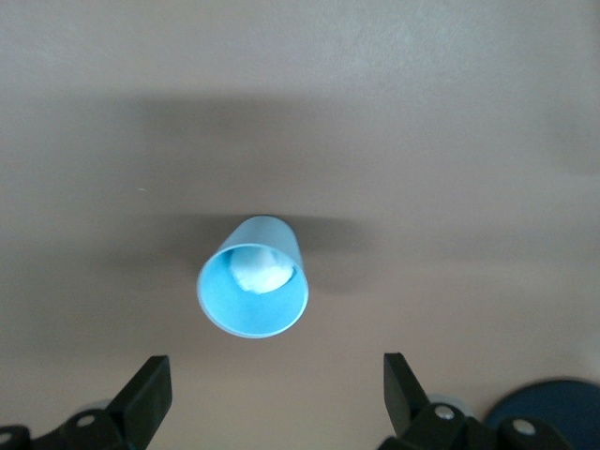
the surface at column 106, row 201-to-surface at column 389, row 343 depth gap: 5.2 cm
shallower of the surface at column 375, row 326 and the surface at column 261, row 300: the surface at column 261, row 300
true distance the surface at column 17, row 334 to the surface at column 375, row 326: 37.1 cm
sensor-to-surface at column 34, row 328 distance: 37.2 cm
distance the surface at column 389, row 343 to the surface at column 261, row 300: 14.7 cm
